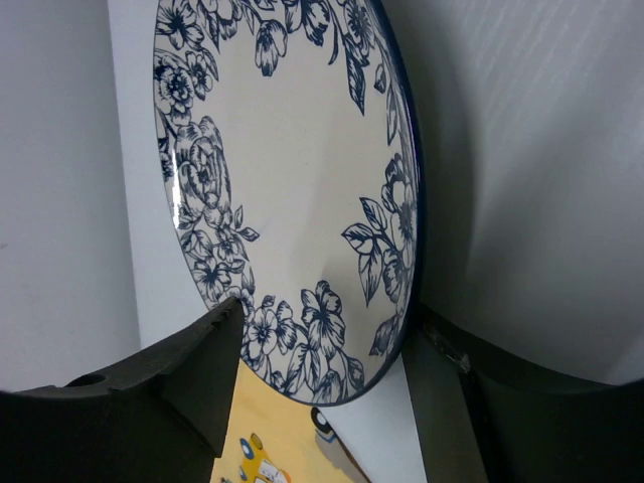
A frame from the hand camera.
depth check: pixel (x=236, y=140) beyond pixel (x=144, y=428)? yep
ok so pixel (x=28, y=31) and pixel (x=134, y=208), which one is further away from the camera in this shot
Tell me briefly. I'd go with pixel (x=134, y=208).
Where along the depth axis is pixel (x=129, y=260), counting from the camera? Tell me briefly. 58.4 cm.
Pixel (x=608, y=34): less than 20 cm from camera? yep
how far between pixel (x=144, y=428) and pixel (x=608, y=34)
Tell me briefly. Close to 11.9 cm.
